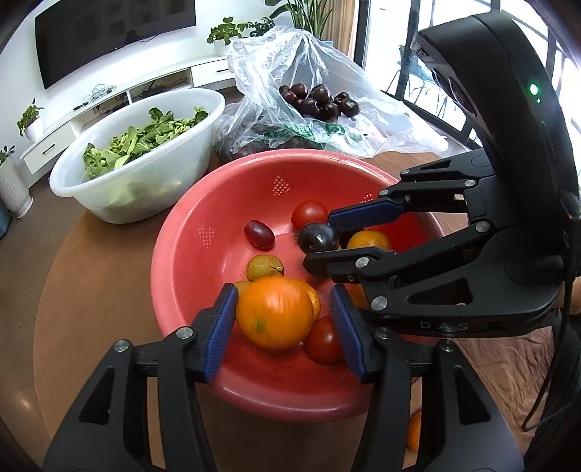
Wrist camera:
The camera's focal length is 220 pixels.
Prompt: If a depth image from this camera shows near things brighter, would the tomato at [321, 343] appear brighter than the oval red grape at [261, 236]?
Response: yes

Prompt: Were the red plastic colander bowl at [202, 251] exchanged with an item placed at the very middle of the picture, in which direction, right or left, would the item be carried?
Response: left

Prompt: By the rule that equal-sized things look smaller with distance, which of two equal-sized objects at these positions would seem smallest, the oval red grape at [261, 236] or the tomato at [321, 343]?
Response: the oval red grape

